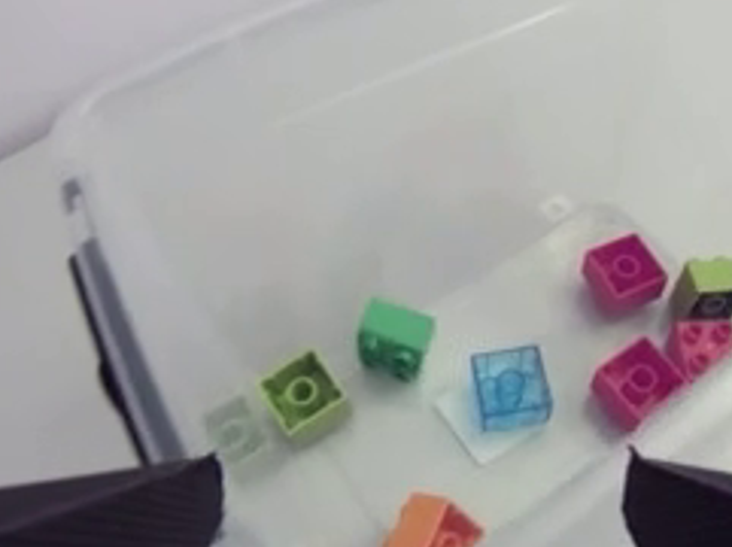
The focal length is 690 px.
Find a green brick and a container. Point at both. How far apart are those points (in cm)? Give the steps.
Green brick: at (305, 396), depth ≈ 31.3 cm
Container: at (587, 83), depth ≈ 31.6 cm
Difference across the image ≈ 20.1 cm
Depth difference = 31.6 − 31.3 = 0.3 cm
Total distance = √(difference across the image² + depth difference²) = √(20.1² + 0.3²) = 20.1 cm
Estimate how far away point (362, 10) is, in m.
0.229
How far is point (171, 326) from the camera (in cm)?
15.5
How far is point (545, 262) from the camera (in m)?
0.370
